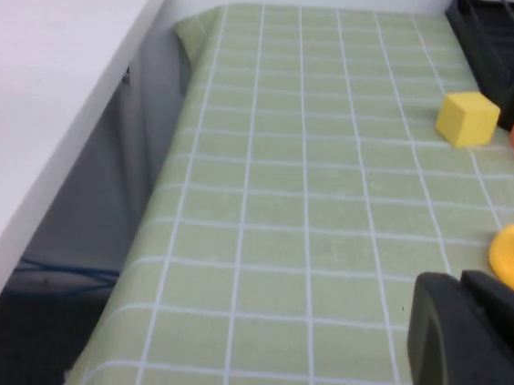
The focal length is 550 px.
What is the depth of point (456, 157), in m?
0.48
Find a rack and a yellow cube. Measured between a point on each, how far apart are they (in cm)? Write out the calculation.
Rack: pixel (491, 18), depth: about 67.5 cm
Yellow cube: pixel (468, 116), depth: about 47.1 cm
Difference in the image plane: about 17.9 cm
Depth difference = 67.5 - 47.1 = 20.4 cm
Total distance = sqrt(difference in the image plane^2 + depth difference^2) = sqrt(17.9^2 + 20.4^2) = 27.1 cm
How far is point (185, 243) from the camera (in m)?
0.39
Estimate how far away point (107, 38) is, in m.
0.56
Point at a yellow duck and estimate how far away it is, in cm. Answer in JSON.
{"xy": [511, 253], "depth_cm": 36.2}
